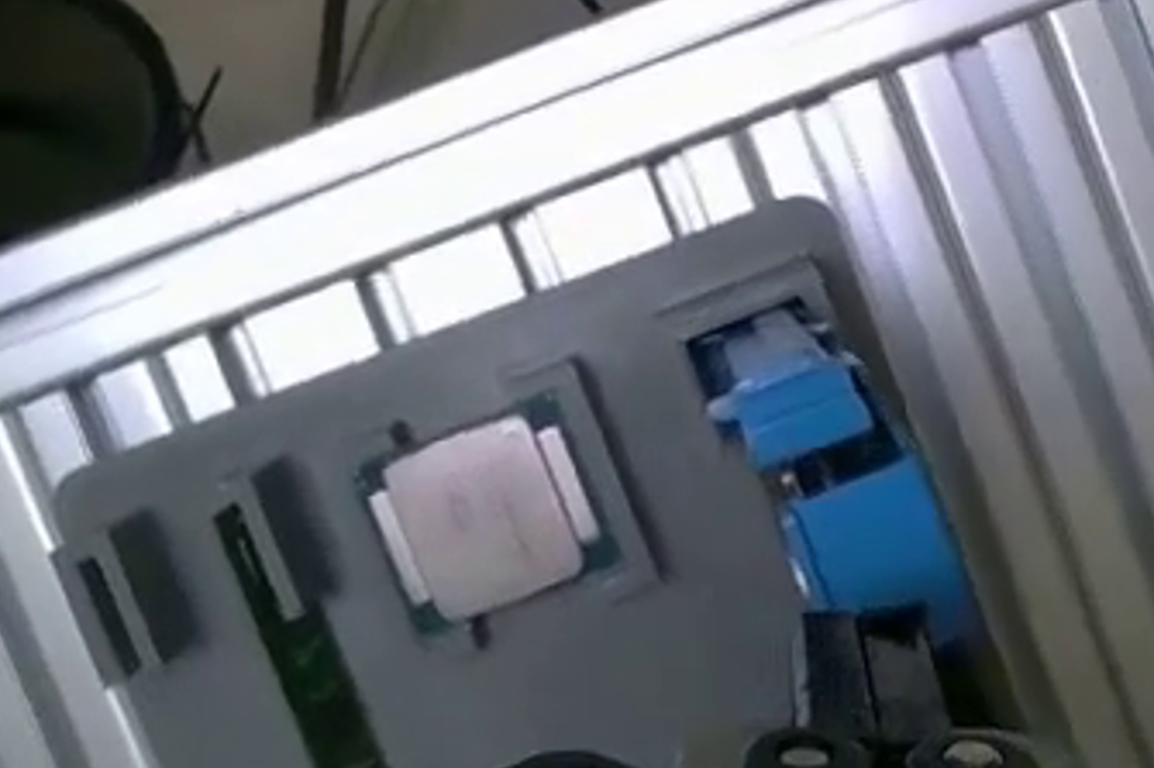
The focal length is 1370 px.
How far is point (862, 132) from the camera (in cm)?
34.2
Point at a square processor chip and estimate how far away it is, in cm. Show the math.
Position in the image: (473, 511)
Edges: (390, 556), (581, 477)
Apparent size = √((581 - 390)² + (556 - 477)²) = 207 px
Real size ≈ 5.0 cm
Depth = focal length · real size / apparent size = 1370 · 5.0 / 207 = 33.1 cm
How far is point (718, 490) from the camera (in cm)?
33.2
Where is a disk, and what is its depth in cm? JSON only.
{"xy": [845, 504], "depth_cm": 18.6}
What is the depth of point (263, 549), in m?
0.32
